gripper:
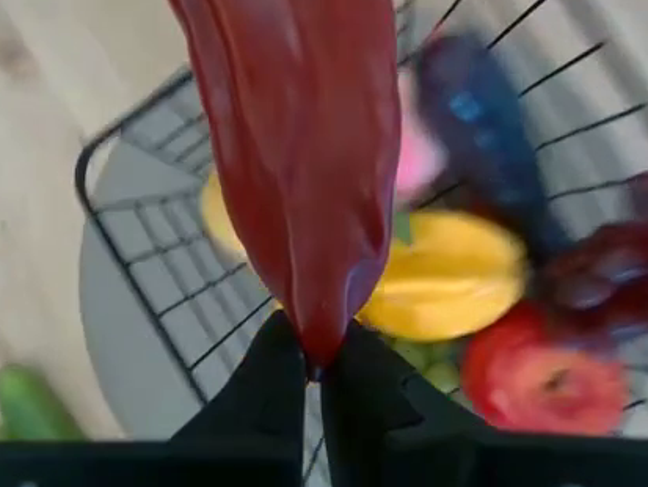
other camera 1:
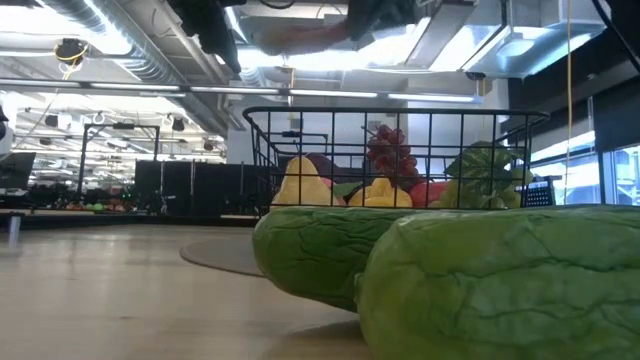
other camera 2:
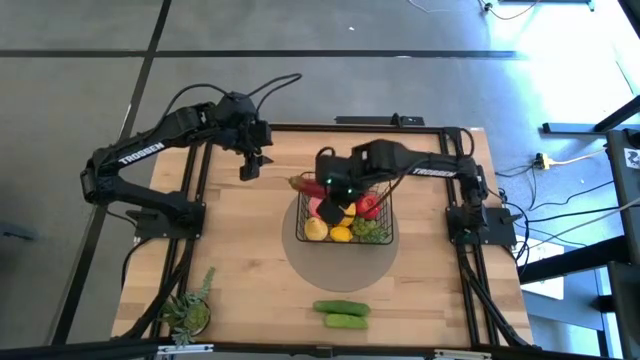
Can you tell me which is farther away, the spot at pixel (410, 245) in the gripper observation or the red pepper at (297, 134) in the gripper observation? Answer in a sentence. Given the spot at pixel (410, 245) in the gripper observation and the red pepper at (297, 134) in the gripper observation, the farther one from the lens is the spot at pixel (410, 245) in the gripper observation.
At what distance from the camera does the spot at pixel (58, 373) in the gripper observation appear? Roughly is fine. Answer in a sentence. In camera coordinates, the spot at pixel (58, 373) in the gripper observation has a depth of 0.35 m.
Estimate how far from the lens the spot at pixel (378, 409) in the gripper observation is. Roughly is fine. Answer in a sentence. Relative to the camera, the spot at pixel (378, 409) in the gripper observation sits at a depth of 0.07 m.
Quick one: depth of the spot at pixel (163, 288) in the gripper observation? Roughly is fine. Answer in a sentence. Looking through the camera, the spot at pixel (163, 288) in the gripper observation is about 0.34 m away.
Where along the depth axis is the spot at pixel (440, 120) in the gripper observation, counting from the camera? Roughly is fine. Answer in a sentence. The spot at pixel (440, 120) in the gripper observation sits 0.25 m from the camera.
